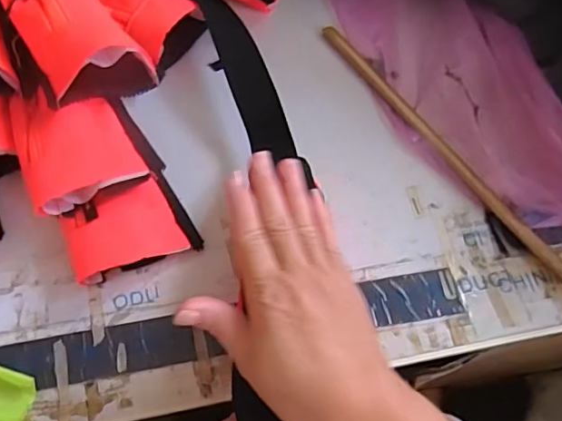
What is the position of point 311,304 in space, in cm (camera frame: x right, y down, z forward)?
(1.7, 5.3, 31.2)

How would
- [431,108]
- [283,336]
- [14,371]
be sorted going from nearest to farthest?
[283,336]
[14,371]
[431,108]

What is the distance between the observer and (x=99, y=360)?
41.2 centimetres

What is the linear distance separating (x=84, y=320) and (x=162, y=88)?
0.235 meters

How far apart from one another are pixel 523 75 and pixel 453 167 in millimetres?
100

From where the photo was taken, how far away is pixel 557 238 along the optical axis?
19.48 inches

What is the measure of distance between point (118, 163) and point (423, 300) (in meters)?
0.272

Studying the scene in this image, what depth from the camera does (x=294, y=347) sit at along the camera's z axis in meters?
0.298

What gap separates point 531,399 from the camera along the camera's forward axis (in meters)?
1.207

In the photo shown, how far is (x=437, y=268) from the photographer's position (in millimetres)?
476

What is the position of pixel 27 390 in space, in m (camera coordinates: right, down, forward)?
(-0.191, 0.136, 0.392)

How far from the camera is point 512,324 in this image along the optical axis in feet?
1.533

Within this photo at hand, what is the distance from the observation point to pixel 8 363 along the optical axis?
39.8cm

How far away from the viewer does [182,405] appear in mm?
411

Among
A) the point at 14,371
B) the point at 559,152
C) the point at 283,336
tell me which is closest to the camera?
the point at 283,336

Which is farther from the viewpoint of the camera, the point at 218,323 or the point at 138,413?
the point at 138,413

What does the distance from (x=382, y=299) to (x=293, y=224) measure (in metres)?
0.154

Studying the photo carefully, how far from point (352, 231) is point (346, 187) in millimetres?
44

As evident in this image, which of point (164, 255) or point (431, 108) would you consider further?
point (431, 108)

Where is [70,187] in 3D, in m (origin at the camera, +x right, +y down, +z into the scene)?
(-0.161, -0.018, 0.395)

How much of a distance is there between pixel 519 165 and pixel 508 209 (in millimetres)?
39

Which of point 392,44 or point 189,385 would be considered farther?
point 392,44

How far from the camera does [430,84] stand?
537mm
